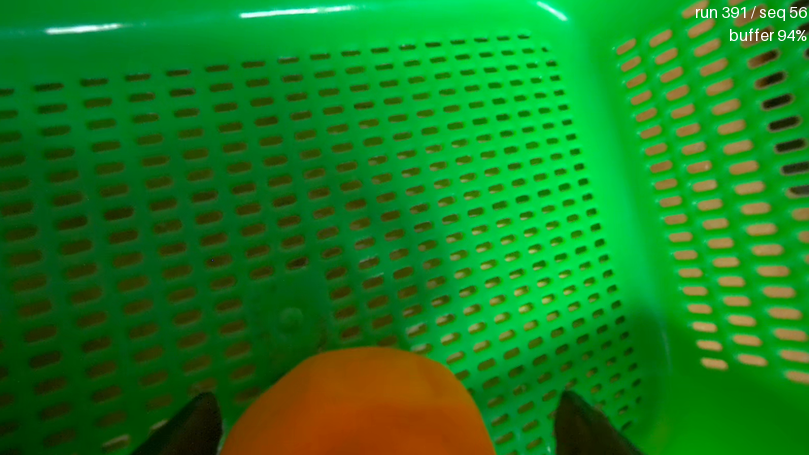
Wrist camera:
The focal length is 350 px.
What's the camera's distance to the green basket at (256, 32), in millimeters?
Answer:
119
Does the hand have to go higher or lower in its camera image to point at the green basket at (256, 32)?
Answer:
up
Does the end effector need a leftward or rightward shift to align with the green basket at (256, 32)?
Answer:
left
